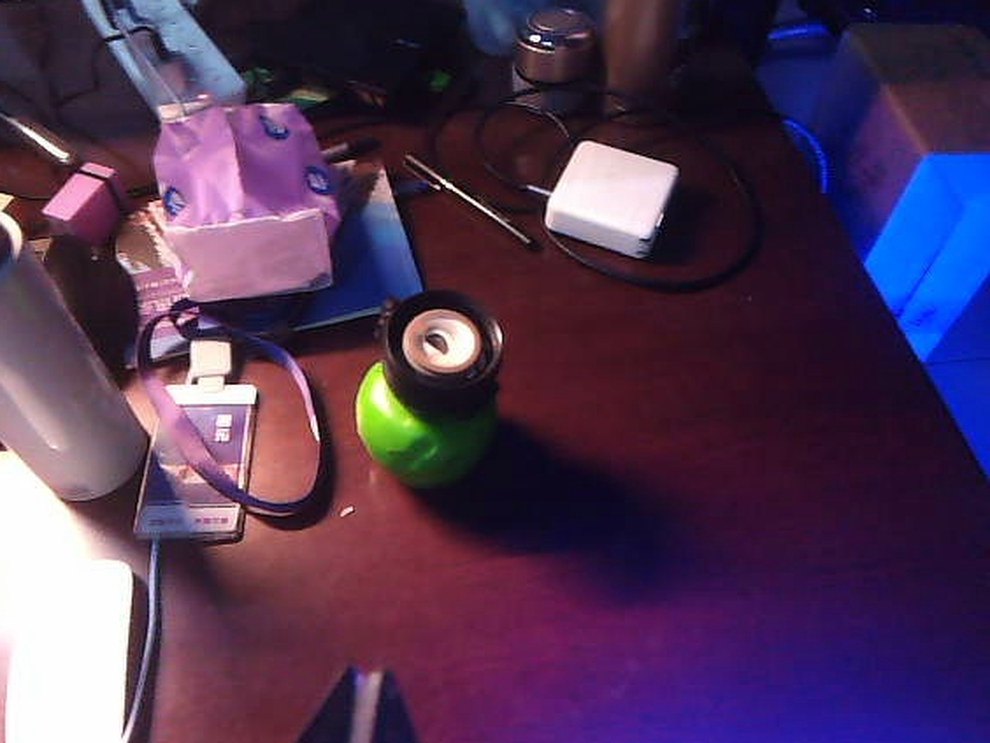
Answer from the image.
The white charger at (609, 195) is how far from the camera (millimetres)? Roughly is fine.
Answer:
580 mm
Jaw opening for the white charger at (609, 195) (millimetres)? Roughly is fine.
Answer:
79 mm
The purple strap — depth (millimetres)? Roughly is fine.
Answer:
497 mm
